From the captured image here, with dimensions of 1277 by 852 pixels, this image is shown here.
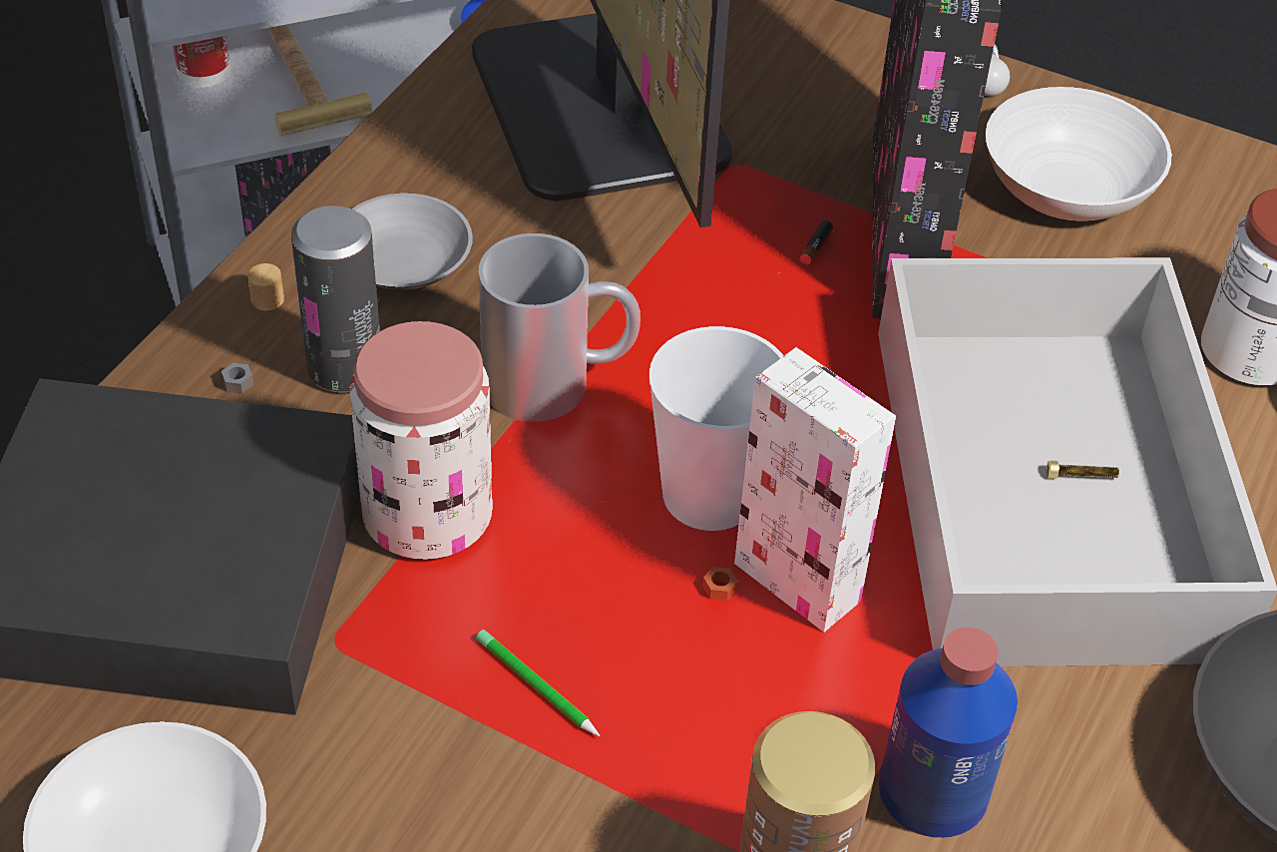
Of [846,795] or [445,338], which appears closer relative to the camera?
[846,795]

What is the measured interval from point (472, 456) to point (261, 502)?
5.42 inches

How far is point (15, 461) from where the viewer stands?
1.287m

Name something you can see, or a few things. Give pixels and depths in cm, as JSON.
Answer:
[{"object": "bottle", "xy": [948, 736], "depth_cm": 111.5}, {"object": "bolt", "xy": [1079, 470], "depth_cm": 137.4}]

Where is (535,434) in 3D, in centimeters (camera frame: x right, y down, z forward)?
(-7.2, 0.6, 139.5)

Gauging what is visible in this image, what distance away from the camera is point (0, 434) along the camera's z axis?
8.206 ft

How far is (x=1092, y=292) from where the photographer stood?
1444mm

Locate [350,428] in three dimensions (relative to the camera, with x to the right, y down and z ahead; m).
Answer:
(-0.189, 0.002, 1.317)

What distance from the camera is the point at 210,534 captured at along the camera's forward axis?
125.2cm

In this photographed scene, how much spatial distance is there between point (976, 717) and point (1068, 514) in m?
0.286

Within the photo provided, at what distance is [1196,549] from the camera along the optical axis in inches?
52.83

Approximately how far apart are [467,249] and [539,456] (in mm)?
193

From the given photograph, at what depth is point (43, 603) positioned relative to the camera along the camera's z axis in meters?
1.211

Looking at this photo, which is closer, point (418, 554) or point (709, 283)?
point (418, 554)

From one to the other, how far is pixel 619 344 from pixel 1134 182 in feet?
1.517

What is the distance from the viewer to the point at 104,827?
1.167 m

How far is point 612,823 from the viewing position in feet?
3.891

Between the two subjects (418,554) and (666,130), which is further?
(666,130)
